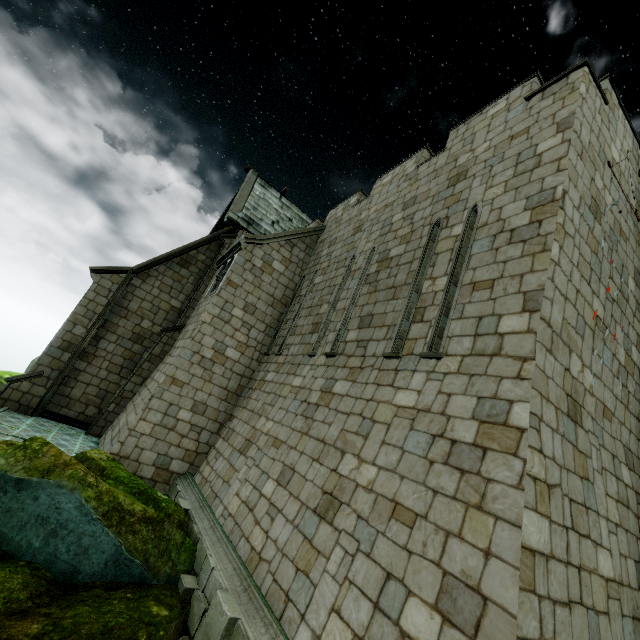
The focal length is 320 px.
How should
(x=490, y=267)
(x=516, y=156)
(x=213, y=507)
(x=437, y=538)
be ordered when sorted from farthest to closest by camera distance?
1. (x=213, y=507)
2. (x=516, y=156)
3. (x=490, y=267)
4. (x=437, y=538)

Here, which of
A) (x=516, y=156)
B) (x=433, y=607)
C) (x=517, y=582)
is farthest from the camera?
(x=516, y=156)

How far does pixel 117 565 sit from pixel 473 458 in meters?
6.08

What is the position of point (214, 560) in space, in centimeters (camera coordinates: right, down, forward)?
(-193, 441, 586)

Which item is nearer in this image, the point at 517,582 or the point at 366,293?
the point at 517,582

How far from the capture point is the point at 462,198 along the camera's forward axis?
7.34 m

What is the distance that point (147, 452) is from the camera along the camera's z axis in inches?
372

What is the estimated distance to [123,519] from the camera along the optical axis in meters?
5.81

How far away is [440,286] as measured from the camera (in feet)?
21.2

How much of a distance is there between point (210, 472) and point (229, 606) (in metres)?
4.53

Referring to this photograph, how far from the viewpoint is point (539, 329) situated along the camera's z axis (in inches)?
176

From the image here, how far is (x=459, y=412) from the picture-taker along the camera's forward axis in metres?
4.58

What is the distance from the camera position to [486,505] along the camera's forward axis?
3.57 m

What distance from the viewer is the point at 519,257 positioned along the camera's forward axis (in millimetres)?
5324

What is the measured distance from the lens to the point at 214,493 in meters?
8.03

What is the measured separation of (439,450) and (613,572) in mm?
2673

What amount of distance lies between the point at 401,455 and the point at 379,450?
0.45m

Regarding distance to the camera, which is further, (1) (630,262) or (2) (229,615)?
(1) (630,262)

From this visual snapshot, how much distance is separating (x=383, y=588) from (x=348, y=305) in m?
6.32

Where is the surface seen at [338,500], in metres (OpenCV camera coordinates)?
(0.29, 2.88, 5.10)

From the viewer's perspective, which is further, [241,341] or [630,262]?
[241,341]

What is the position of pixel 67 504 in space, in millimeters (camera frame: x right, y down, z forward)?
(-4331, 3164, 5488)

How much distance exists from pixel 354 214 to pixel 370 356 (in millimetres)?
6998
